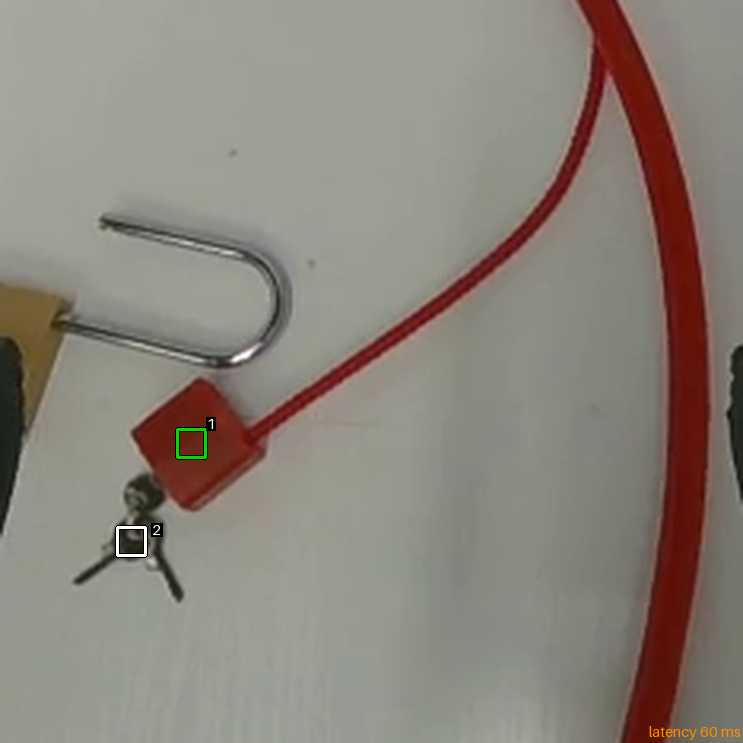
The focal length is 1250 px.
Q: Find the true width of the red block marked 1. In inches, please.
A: 1.4 inches
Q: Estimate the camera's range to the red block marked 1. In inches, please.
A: 16.1 inches
